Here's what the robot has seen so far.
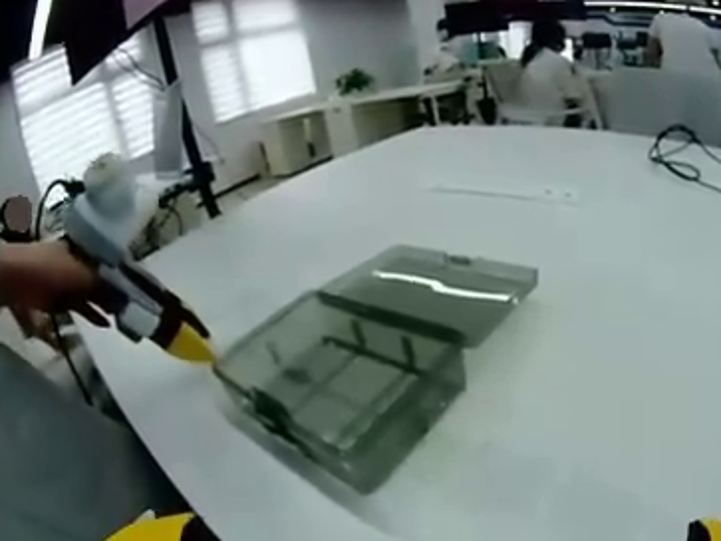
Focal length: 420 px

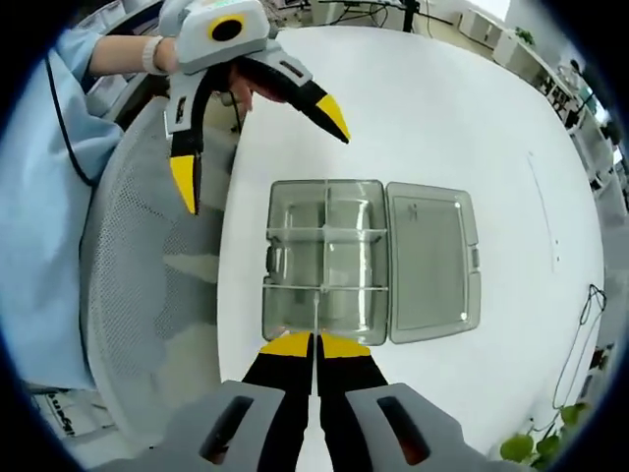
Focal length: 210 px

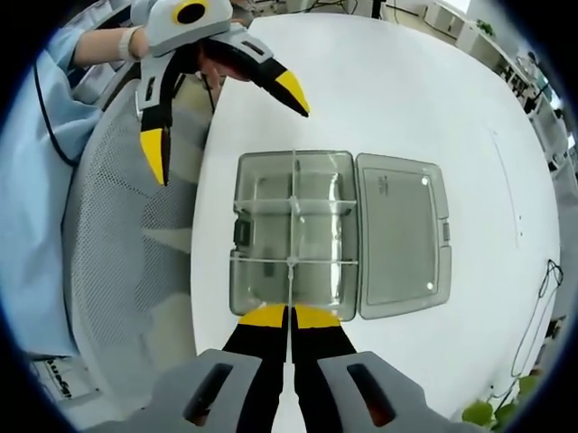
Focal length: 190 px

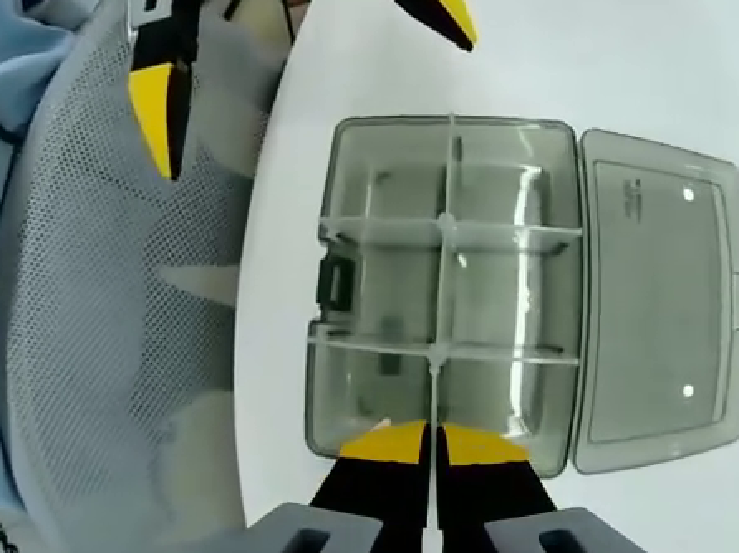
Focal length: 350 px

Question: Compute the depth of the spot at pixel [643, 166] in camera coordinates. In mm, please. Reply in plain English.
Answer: Measured from the camera, the spot at pixel [643, 166] is 133 millimetres away.

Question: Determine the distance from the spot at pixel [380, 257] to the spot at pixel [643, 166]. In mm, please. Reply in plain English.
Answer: The real-world distance between the spot at pixel [380, 257] and the spot at pixel [643, 166] is approximately 153 millimetres.

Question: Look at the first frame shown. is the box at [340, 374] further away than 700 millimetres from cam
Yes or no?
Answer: No

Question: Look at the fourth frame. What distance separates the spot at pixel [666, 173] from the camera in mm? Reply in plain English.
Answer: Looking through the camera, the spot at pixel [666, 173] is about 128 millimetres away.

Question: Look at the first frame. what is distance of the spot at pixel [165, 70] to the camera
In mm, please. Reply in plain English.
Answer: The spot at pixel [165, 70] is at a depth of 966 millimetres.

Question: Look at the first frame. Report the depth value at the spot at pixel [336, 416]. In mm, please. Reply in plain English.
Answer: The image puts the spot at pixel [336, 416] at a depth of 288 millimetres.

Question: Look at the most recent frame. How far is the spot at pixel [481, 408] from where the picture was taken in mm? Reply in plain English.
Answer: The spot at pixel [481, 408] lies at roughly 168 millimetres from the camera.

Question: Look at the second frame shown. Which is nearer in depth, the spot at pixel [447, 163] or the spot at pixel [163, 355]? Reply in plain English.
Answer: Between the spot at pixel [447, 163] and the spot at pixel [163, 355], the lens is nearest to the spot at pixel [163, 355].

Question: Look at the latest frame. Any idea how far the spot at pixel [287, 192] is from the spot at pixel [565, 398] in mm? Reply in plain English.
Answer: The spot at pixel [287, 192] and the spot at pixel [565, 398] sit about 197 millimetres from each other.

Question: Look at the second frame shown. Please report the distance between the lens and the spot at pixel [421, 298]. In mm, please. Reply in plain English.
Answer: Seen from the camera, the spot at pixel [421, 298] lies at a depth of 186 millimetres.

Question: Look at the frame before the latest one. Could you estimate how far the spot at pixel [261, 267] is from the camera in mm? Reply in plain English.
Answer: The distance between the lens and the spot at pixel [261, 267] is 207 millimetres.

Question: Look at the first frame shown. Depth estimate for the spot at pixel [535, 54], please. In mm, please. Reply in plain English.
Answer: The depth at the spot at pixel [535, 54] is 1925 millimetres.

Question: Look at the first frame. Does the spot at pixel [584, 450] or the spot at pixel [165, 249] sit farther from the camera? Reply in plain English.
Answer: Between the spot at pixel [584, 450] and the spot at pixel [165, 249], the object deeper in the scene is the spot at pixel [165, 249].

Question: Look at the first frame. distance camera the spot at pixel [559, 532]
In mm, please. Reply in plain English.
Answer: The distance between the camera and the spot at pixel [559, 532] comes out to 166 millimetres.

